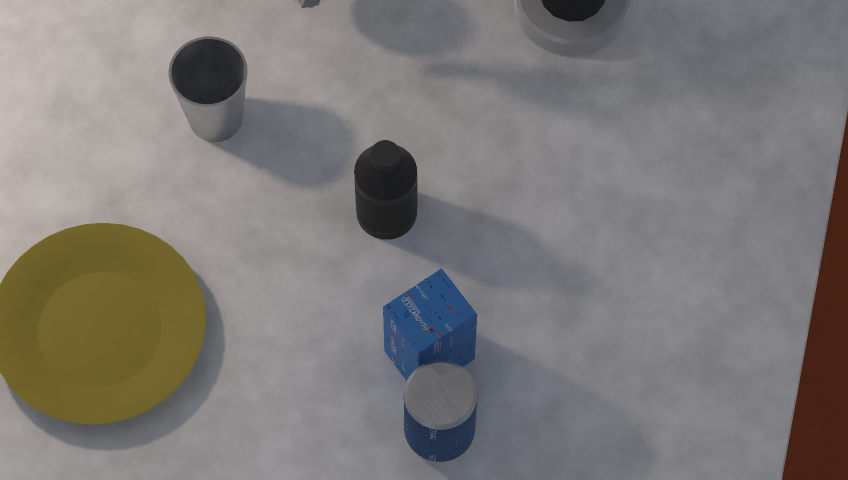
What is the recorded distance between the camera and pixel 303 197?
274.0cm

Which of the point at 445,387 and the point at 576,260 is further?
the point at 576,260

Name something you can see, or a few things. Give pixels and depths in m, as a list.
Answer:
- can [440,410]: 2.527 m
- plate [99,323]: 2.677 m

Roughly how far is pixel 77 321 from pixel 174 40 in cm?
35.0

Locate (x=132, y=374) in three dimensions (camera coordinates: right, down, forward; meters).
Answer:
(-0.306, 0.141, 2.654)

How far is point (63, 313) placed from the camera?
8.797 feet

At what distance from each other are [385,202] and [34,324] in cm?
39.6

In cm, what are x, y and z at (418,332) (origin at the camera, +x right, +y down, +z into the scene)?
(-0.6, 9.3, 254.0)

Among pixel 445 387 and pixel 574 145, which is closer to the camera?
pixel 445 387

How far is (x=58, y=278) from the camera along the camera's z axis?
8.840 ft

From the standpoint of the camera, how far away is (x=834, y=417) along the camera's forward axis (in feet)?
10.762

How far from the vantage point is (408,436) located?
8.533 ft

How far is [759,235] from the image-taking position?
2724 mm

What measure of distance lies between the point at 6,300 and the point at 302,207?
13.06 inches

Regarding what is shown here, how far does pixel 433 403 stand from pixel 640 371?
256 mm

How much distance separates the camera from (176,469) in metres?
2.617

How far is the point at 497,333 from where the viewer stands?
2.678m
